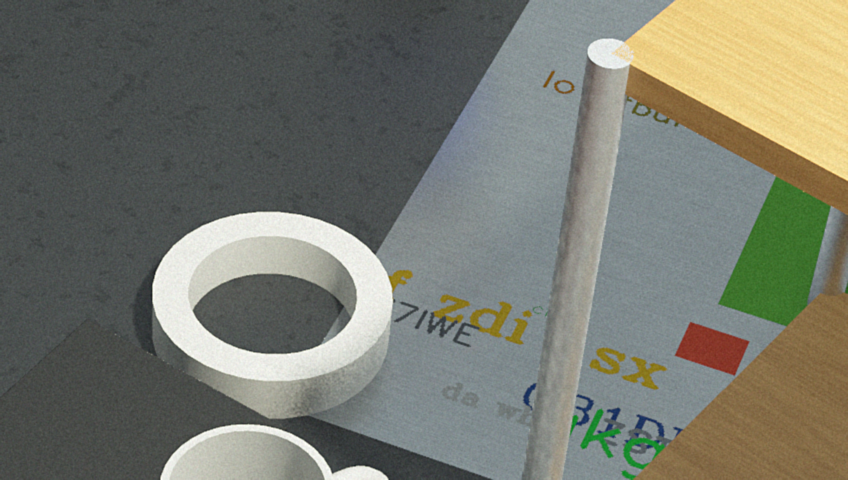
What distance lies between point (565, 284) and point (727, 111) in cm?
11.3

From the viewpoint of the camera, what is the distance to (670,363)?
1.219 meters

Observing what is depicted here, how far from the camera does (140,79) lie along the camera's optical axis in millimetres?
1335

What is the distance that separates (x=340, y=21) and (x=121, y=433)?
0.359 metres

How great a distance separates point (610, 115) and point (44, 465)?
29.9 cm

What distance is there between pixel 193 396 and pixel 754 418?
253 millimetres

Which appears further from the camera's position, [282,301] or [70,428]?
[282,301]

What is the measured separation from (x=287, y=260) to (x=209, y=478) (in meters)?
0.225

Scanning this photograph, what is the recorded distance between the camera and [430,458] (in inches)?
45.91

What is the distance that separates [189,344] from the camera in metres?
1.171

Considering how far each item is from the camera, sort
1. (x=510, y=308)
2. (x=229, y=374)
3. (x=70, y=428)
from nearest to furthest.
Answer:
(x=70, y=428) → (x=229, y=374) → (x=510, y=308)

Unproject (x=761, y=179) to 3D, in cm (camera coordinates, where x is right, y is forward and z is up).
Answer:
(16.6, 131.7, 3.0)

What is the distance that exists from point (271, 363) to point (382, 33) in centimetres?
26.8

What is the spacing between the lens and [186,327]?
117.8 cm

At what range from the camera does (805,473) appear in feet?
3.800

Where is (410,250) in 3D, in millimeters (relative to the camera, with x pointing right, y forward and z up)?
(-6, 1260, -5)

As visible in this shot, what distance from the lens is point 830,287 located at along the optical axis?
1237 mm

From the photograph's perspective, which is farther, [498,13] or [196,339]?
[498,13]

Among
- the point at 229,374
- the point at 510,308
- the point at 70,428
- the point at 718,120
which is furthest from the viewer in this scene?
the point at 510,308

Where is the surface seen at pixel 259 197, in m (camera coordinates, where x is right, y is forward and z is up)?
(-0.079, 1.279, 0.020)

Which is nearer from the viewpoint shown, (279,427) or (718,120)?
(718,120)

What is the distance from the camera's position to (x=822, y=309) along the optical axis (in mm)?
1234

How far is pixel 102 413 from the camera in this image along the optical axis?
3.594ft
